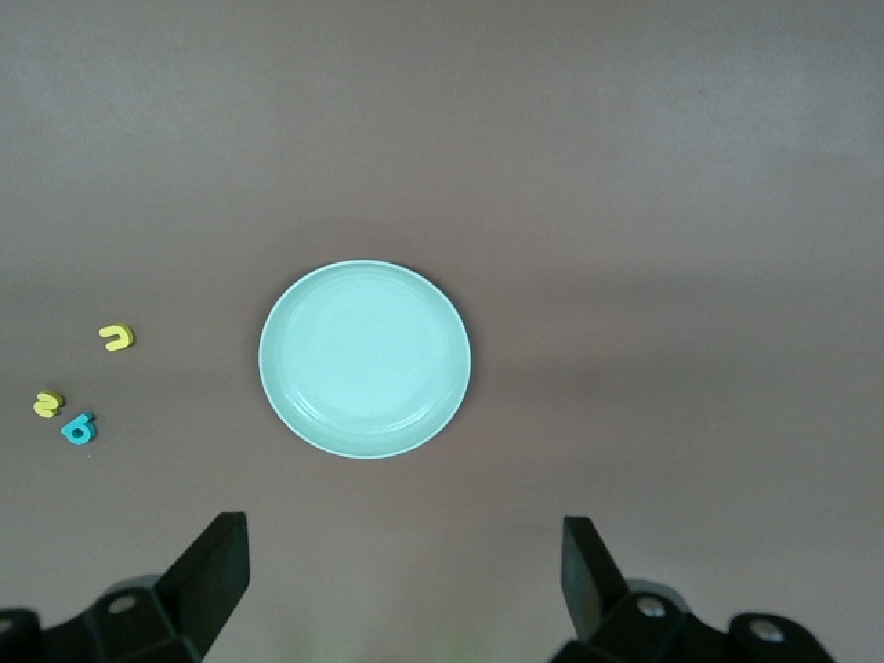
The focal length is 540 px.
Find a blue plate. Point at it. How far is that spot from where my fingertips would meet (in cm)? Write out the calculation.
Where the fingertips would meet: at (410, 528), depth ≈ 16.4 cm
Blue plate: at (363, 352), depth ≈ 52.1 cm
Forward = object depth - fingertip depth = 52.1 - 16.4 = 35.7 cm
Right of the fingertips ≈ -6.8 cm
Down from the fingertips ≈ -4.1 cm
Straight-line distance = √(forward² + right² + down²) = √(35.7² + (-6.8)² + (-4.1)²) = 36.6 cm
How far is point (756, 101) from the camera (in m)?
0.47
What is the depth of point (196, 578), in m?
0.12
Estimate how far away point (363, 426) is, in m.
0.54
